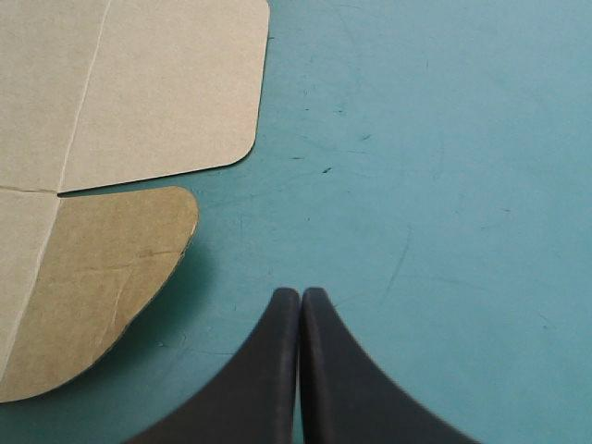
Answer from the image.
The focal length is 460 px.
range to the spot at (483,97) (m) = 0.283
camera range to the spot at (125,190) (m) = 0.240
depth to the spot at (365,196) (m) = 0.248
the spot at (114,384) vs the spot at (216,121) nearer = spot at (114,384)
